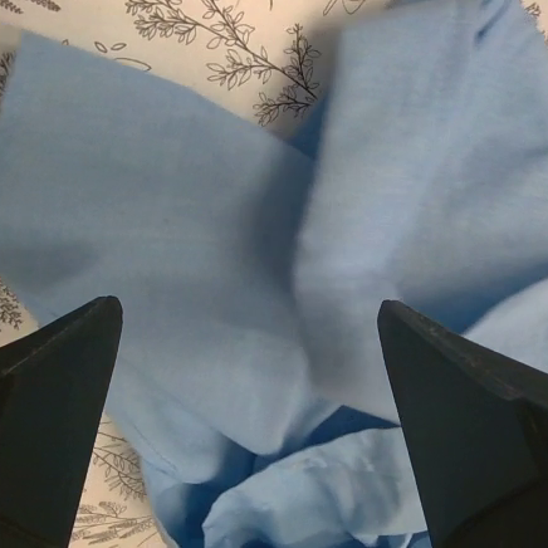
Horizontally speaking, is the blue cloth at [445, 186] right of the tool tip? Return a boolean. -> True
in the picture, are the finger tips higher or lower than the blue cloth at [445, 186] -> Lower.
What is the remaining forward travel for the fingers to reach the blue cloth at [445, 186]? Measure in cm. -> 6.9 cm.
